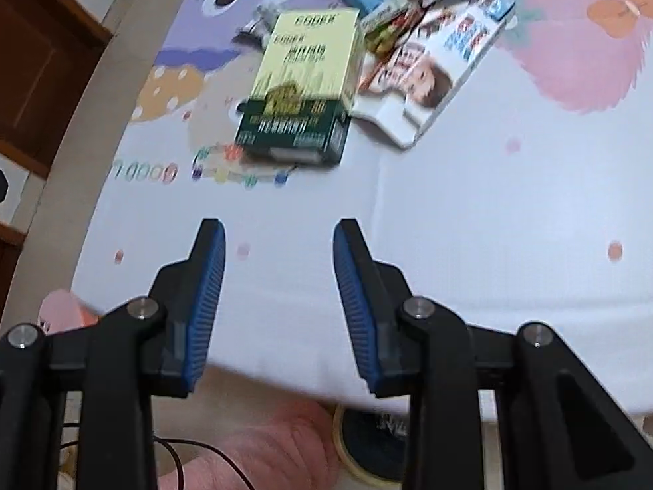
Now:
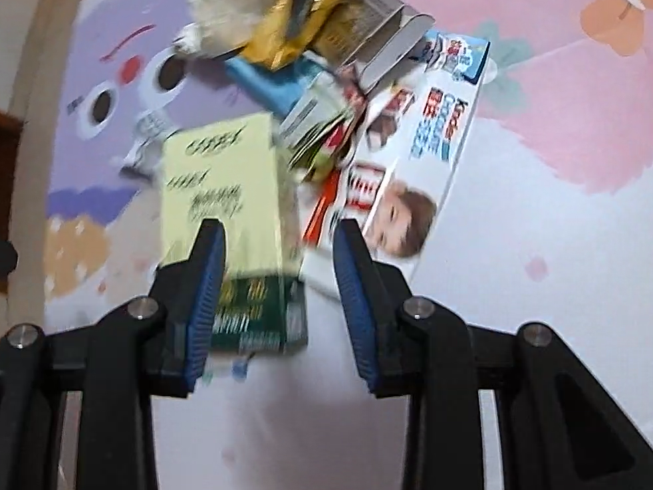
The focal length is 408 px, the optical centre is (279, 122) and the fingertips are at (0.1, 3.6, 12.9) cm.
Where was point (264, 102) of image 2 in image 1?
[357, 5]
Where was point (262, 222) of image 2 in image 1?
[335, 69]
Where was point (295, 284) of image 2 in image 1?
[344, 116]
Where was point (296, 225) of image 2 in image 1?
[356, 79]
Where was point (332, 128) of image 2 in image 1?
[398, 15]
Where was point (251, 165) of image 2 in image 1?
[338, 35]
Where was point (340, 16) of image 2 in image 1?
out of view
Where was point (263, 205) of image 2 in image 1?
[338, 59]
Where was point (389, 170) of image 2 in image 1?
[427, 49]
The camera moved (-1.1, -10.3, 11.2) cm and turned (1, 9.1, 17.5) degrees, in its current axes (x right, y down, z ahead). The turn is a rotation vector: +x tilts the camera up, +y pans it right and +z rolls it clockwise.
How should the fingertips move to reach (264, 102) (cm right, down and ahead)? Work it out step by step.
In image 1: (357, 5)
Lens distortion: too large to triangulate
Depth ≈ 28.1 cm
Right of the camera = (x - centre x) · depth / focal length = (264 - 279) · 28.1 / 408 = -1.0 cm
Down from the camera = (y - centre y) · depth / focal length = (102 - 122) · 28.1 / 408 = -1.4 cm
From the fingertips = (right, down, depth) - fingertips = (-1.0, -1.4, 28.1) - (0.1, 3.6, 12.9) = (-1.1, -5.0, 15.2) cm
Between the fingers? no
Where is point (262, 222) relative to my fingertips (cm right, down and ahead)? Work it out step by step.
In image 1: (335, 69)
Lens distortion: small
Corrected for the turn = (335, 69) rotated by (-1, -9.1, -17.5) degrees = (254, 72)
Disparity in y = 72 - 222 = -150 px
Pixels from centre = 72 - 122 = -50 px
Depth = (focal length · move down - pixels from centre · move ahead) / disparity = (408 · (-10.3) - (-50) · 11.2) / (-150) = (-4202.4 - (-560)) / (-150) = -3642.4 / (-150) = 24.3 cm
Right of the camera = (x - centre x) · depth / focal length = (262 - 279) · 24.3 / 408 = -1.0 cm
Down from the camera = (y - centre y) · depth / focal length = (222 - 122) · 24.3 / 408 = 6.0 cm
From the fingertips = (right, down, depth) - fingertips = (-1.0, 6.0, 24.3) - (0.1, 3.6, 12.9) = (-1.1, 2.4, 11.4) cm
Between the fingers? no
